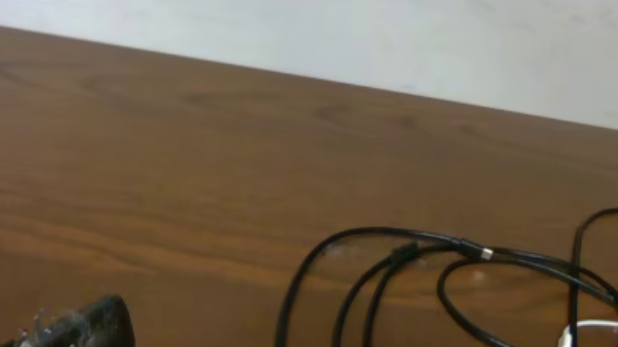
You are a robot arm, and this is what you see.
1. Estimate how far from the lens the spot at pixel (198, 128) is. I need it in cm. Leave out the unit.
47.8
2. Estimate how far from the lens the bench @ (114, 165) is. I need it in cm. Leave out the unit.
41.7
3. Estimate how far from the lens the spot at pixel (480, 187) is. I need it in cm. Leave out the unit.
45.3
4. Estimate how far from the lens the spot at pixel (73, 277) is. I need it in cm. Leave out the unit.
31.7
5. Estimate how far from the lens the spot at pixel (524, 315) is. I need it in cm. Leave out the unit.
32.5
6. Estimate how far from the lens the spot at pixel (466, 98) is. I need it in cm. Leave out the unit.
61.1
